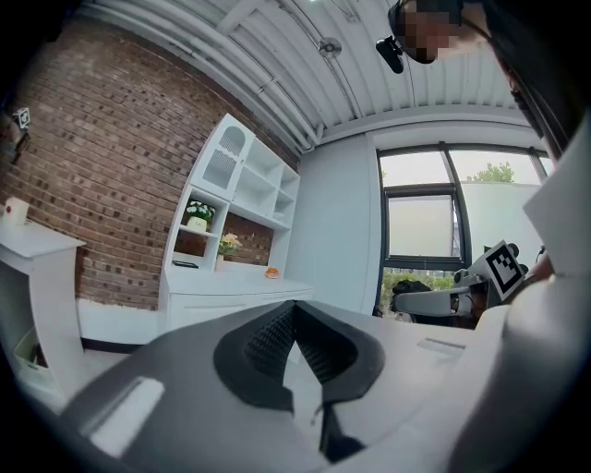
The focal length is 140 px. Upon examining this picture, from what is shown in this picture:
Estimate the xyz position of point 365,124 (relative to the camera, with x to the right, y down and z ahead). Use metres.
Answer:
(0.925, -1.457, 1.455)

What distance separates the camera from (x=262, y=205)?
133.4 cm

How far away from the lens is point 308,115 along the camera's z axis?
169.7 cm

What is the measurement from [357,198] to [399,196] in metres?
0.58

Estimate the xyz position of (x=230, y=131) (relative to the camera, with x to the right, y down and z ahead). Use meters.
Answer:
(-0.502, -0.788, 0.875)

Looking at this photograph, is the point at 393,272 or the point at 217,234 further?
the point at 393,272

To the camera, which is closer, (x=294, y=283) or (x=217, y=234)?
(x=217, y=234)

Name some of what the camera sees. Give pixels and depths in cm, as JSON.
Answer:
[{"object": "desk", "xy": [231, 286], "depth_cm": 64.0}]

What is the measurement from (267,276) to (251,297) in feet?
1.93

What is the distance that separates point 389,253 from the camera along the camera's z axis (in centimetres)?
138.0

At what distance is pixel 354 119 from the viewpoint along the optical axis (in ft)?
5.25

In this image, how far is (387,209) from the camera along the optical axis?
4.868 feet

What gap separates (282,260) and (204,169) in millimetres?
1051

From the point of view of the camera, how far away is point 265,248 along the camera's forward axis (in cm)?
160.7

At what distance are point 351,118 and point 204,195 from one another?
2147 millimetres

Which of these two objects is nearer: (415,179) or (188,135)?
(188,135)

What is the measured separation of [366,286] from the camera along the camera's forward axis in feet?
3.85

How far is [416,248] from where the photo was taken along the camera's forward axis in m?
1.23
